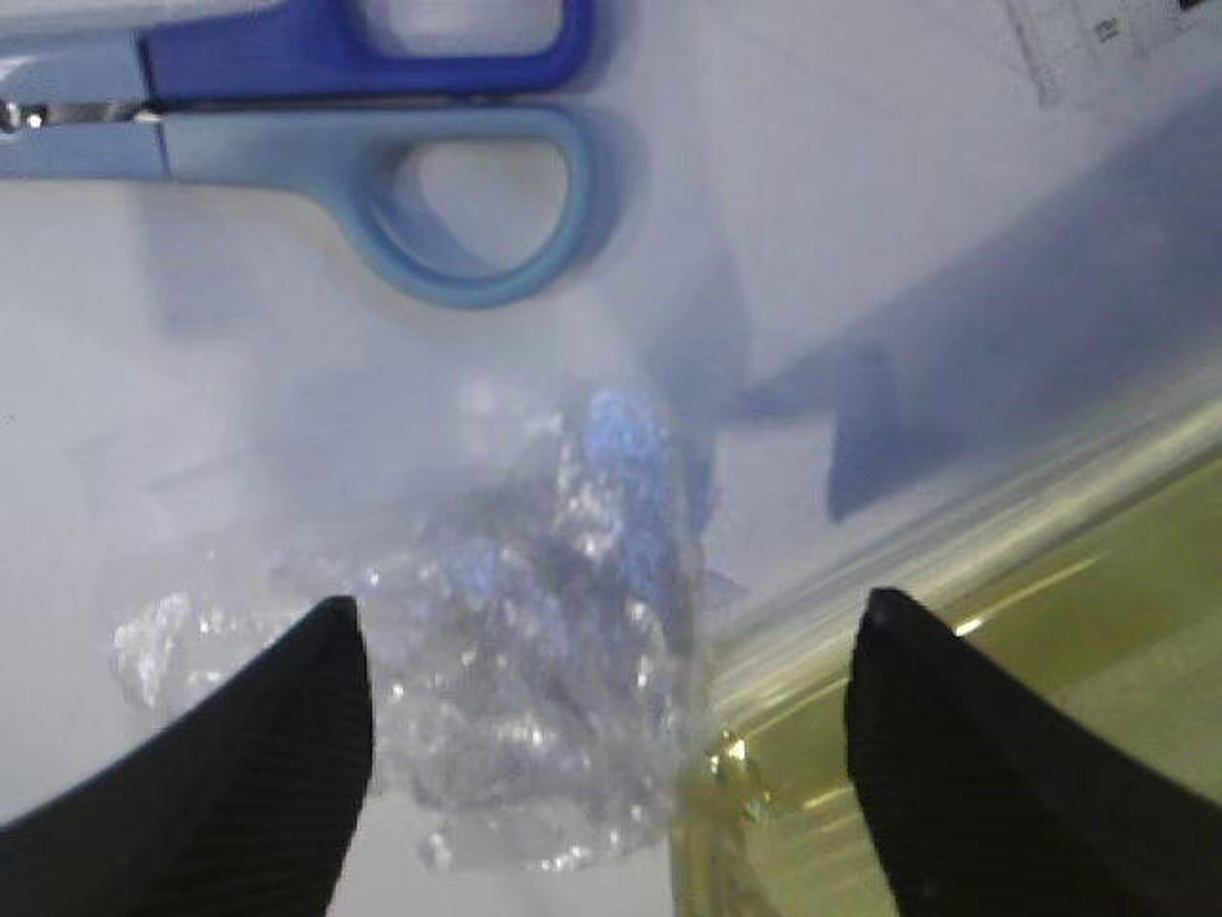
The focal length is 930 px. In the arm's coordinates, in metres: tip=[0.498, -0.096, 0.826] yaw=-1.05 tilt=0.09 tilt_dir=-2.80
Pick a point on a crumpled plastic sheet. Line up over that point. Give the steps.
Crumpled plastic sheet: pixel (514, 648)
Going straight down, the gripper lands at: (606, 485)
Offset right in the image ≈ -0.016 m
Offset up in the image ≈ -0.029 m
Image right, in the arm's axes = (cos(yaw), sin(yaw)) = (cos(-1.05), sin(-1.05)) = (0.498, -0.867)
Image up, in the arm's axes = (-sin(yaw), cos(yaw)) = (0.867, 0.498)
Move = offset right × image right + offset up × image up = -0.016 × (0.498, -0.867) + (-0.029) × (0.867, 0.498) = (-0.033, -0.001) m
Goal = tip + move = (0.498, -0.096) + (-0.033, -0.001) = (0.465, -0.097) m
Distance to move = √((-0.033)² + (-0.001)²) = 0.033 m
Already lined up (within 0.02 m)? 0.033 ≥ 0.02, so no
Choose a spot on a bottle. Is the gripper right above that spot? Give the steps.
Bottle: pixel (1127, 660)
Going straight down, the gripper lands at: (606, 485)
Offset right in the image ≈ 0.088 m
Offset up in the image ≈ -0.031 m
Image right, in the arm's axes = (cos(yaw), sin(yaw)) = (cos(-1.05), sin(-1.05)) = (0.498, -0.867)
Image up, in the arm's axes = (-sin(yaw), cos(yaw)) = (0.867, 0.498)
Move = offset right × image right + offset up × image up = 0.088 × (0.498, -0.867) + (-0.031) × (0.867, 0.498) = (0.017, -0.092) m
Goal = tip + move = (0.498, -0.096) + (0.017, -0.092) = (0.515, -0.188) m
Distance to move = √(0.017² + (-0.092)²) = 0.094 m
Lined up (within 0.02 m)? 0.094 ≥ 0.02, so no
